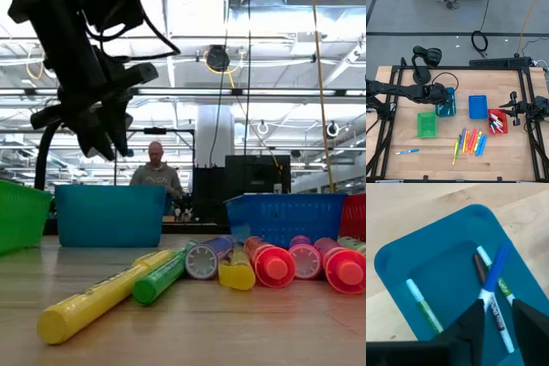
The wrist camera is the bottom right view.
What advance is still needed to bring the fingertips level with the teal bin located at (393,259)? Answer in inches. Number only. 2
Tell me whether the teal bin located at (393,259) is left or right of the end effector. left
